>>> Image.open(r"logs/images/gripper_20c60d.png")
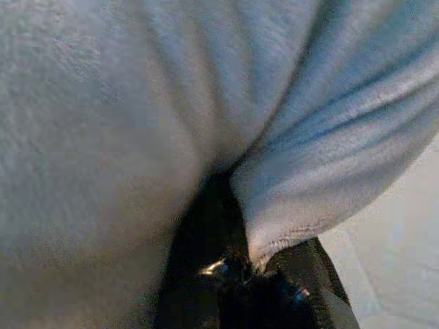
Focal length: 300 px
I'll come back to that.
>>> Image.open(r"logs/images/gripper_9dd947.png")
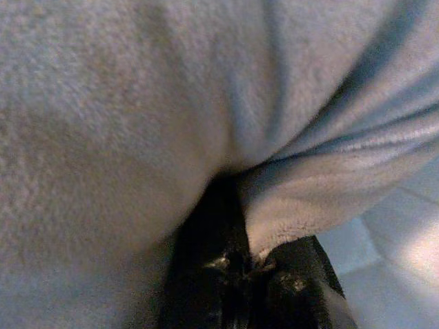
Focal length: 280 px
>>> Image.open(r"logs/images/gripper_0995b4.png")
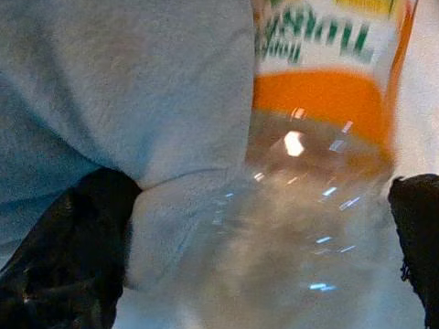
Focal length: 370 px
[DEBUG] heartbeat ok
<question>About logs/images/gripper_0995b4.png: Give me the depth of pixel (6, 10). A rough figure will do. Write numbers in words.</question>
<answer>Seven centimetres.</answer>
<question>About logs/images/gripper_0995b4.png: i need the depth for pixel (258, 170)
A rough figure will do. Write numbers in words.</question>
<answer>Nine centimetres.</answer>
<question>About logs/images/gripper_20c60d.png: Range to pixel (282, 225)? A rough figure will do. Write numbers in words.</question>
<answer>Seven centimetres.</answer>
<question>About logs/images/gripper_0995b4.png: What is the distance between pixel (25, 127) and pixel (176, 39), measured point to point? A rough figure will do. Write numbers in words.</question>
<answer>Four centimetres.</answer>
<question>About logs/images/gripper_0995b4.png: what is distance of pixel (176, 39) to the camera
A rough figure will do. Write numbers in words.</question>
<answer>Eight centimetres.</answer>
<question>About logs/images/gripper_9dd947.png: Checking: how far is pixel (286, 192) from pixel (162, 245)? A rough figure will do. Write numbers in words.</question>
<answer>Three centimetres.</answer>
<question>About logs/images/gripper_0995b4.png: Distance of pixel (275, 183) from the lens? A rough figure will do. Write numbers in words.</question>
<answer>Ten centimetres.</answer>
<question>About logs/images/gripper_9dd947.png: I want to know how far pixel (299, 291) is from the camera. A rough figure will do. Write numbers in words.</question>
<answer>Six centimetres.</answer>
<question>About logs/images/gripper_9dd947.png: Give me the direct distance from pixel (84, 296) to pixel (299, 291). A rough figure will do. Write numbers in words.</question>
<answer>Five centimetres.</answer>
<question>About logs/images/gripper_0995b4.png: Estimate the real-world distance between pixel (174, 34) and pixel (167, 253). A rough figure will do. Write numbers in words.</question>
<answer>Five centimetres.</answer>
